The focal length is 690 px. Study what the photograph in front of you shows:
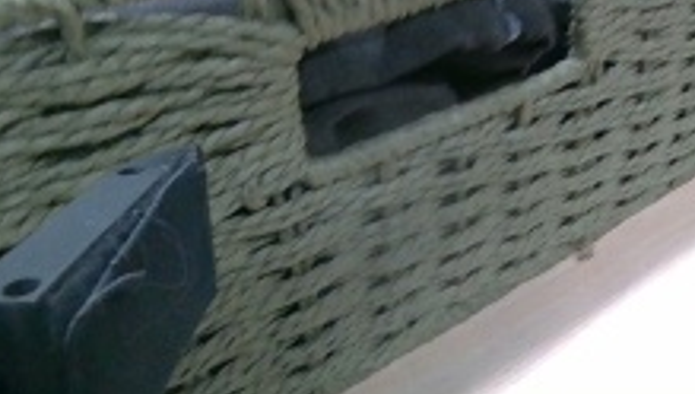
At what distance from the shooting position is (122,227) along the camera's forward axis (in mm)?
77

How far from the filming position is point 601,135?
0.656ft

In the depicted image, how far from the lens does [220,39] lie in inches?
4.74

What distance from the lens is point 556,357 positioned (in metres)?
0.20

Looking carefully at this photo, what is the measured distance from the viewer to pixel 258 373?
170 mm

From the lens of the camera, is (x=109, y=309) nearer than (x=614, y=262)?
Yes

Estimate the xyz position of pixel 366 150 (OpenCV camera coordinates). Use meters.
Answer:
(0.005, -0.010, 0.153)

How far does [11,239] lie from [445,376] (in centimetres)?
11.9

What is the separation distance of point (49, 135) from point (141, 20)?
0.02 meters

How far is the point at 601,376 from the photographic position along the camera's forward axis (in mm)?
192

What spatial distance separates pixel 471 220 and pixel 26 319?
0.14 metres

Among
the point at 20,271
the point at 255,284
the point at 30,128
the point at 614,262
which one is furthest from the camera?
the point at 614,262

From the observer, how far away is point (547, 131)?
7.25 inches

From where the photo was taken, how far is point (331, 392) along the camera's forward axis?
0.19 metres

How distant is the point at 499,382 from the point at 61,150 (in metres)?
0.13

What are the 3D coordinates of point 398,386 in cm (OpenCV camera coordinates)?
(1.5, 5.1, 19.3)

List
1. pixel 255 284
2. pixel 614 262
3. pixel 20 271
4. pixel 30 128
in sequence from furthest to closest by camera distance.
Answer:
pixel 614 262 > pixel 255 284 > pixel 30 128 > pixel 20 271

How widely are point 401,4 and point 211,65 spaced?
0.04 metres

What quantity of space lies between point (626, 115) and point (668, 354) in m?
0.07

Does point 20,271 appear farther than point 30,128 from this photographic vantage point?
No

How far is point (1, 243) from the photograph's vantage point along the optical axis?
0.12 metres

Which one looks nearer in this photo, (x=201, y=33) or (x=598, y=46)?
(x=201, y=33)

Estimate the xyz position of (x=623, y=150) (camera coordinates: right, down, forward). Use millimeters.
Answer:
(88, -15, 211)
